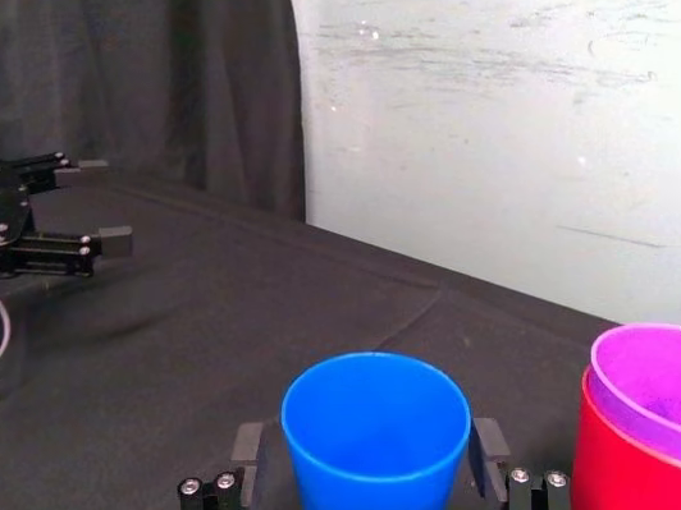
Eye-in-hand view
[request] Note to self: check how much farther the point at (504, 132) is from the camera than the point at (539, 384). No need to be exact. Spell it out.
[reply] thirty-seven centimetres
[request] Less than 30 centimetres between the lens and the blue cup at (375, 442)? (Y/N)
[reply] Y
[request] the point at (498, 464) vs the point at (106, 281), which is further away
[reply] the point at (106, 281)
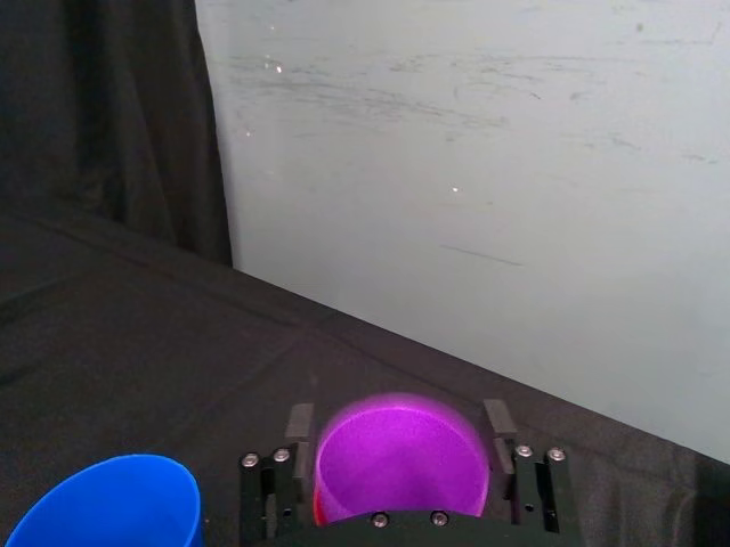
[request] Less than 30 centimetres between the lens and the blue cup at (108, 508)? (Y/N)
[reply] Y
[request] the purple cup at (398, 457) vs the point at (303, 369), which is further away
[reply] the point at (303, 369)
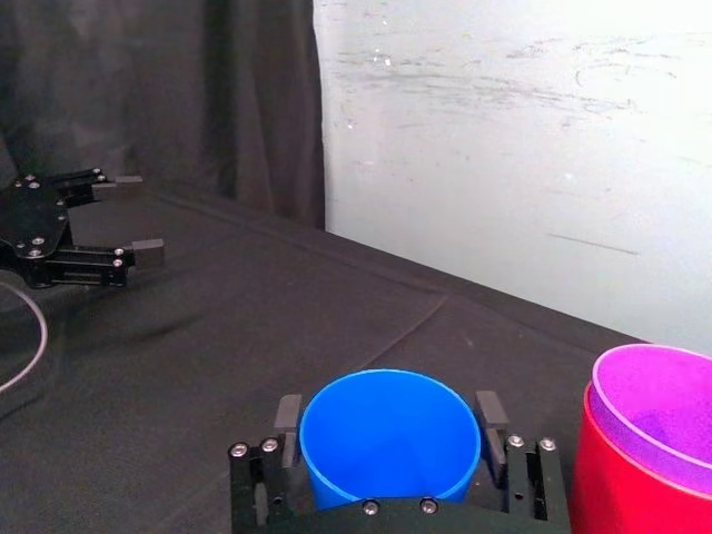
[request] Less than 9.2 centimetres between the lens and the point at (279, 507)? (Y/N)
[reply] N
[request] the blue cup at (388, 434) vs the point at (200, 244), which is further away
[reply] the point at (200, 244)
